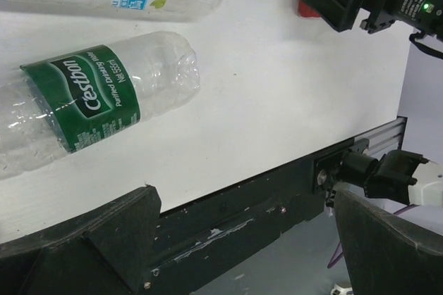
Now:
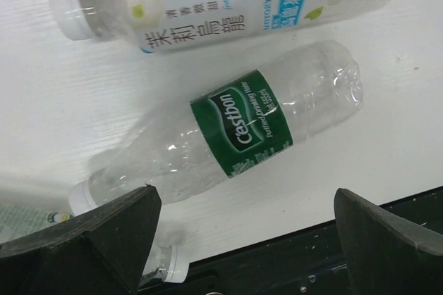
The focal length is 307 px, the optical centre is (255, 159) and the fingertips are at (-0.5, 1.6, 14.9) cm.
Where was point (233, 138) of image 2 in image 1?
[81, 102]
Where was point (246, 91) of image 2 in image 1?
[93, 60]
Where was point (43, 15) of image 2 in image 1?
out of view
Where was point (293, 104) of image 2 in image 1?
[140, 79]
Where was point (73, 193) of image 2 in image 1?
out of view
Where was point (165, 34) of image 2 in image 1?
out of view
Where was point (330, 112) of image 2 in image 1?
[172, 92]
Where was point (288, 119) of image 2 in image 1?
[136, 91]
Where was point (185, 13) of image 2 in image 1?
out of view
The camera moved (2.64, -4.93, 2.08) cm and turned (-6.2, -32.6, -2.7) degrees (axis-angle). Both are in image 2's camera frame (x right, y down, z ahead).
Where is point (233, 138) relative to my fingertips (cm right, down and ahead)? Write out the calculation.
In image 1: (81, 102)
Lens distortion: small
Corrected for the turn = (81, 102) rotated by (6.2, 32.6, 2.7) degrees = (273, 72)
Shift in y = 72 - 138 = -66 px
Pixels from centre = 72 - 159 = -87 px
Depth = (focal length * move down - pixels from centre * move ahead) / shift = (307 * (-4.93) - (-87) * 2.08) / (-66) = (-1513.51 - (-180.96)) / (-66) = -1332.55 / (-66) = 20.2 cm
Right of the camera = (x - centre x) * depth / focal length = (233 - 255) * 20.2 / 307 = -1.4 cm
Down from the camera = (y - centre y) * depth / focal length = (138 - 159) * 20.2 / 307 = -1.4 cm
Offset = (right, down, depth) - fingertips = (-1.4, -1.4, 20.2) - (-0.5, 1.6, 14.9) = (-0.9, -3.0, 5.3) cm
Between the fingers? no
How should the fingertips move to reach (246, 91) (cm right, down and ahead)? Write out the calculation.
In image 1: (93, 60)
Lens distortion: small
Corrected for the turn = (93, 60) rotated by (6.2, 32.6, 2.7) degrees = (284, 32)
Shift in y = 32 - 91 = -59 px
Pixels from centre = 32 - 159 = -127 px
Depth = (focal length * move down - pixels from centre * move ahead) / shift = (307 * (-4.93) - (-127) * 2.08) / (-59) = (-1513.51 - (-264.16)) / (-59) = -1249.35 / (-59) = 21.2 cm
Right of the camera = (x - centre x) * depth / focal length = (246 - 255) * 21.2 / 307 = -0.6 cm
Down from the camera = (y - centre y) * depth / focal length = (91 - 159) * 21.2 / 307 = -4.7 cm
Offset = (right, down, depth) - fingertips = (-0.6, -4.7, 21.2) - (-0.5, 1.6, 14.9) = (-0.1, -6.3, 6.3) cm
Between the fingers? no
